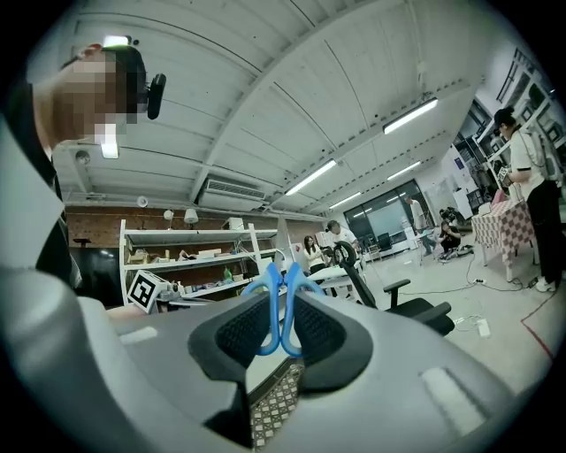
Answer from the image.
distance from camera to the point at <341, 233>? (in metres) approx. 2.46 m
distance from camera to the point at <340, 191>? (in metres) approx. 4.23 m
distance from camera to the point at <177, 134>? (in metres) approx. 1.25 m
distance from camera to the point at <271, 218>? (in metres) approx. 4.06 m
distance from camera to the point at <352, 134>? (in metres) approx. 2.01 m
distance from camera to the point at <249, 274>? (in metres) approx. 2.22 m
